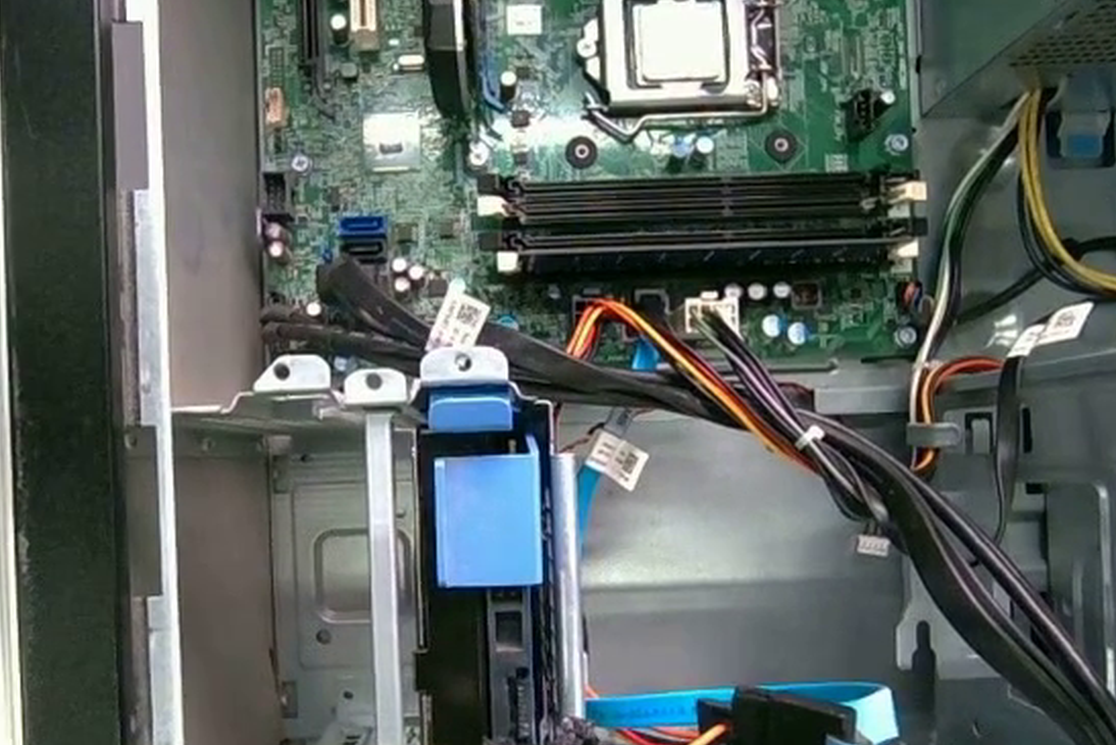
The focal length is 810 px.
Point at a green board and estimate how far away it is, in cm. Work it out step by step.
Position in the image: (841, 1)
Edge pixels: (264, 149), (910, 149)
Apparent size = 910 - 264 = 646 px
Real size ≈ 24.1 cm
Distance from the camera = focal length · real size / apparent size = 810 · 24.1 / 646 = 30.2 cm
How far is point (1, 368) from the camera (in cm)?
31.9
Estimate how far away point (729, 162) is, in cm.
30.1
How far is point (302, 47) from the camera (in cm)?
30.1
